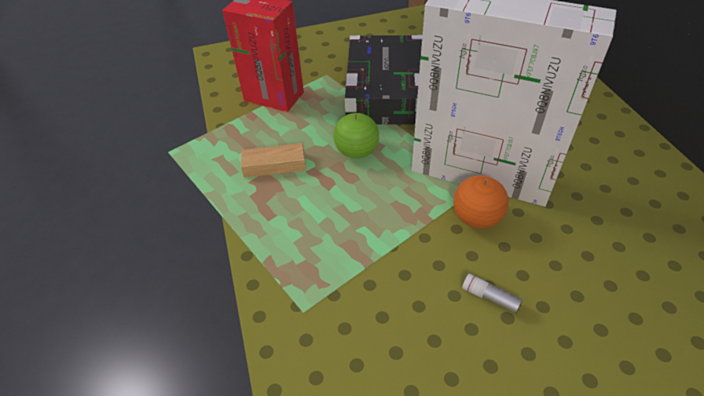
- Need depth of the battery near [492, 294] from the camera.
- 60.5cm
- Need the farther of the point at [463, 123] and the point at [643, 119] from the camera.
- the point at [643, 119]
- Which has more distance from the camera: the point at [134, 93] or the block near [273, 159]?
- the point at [134, 93]
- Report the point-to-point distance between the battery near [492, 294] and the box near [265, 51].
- 50.8cm
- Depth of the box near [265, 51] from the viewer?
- 80.0cm
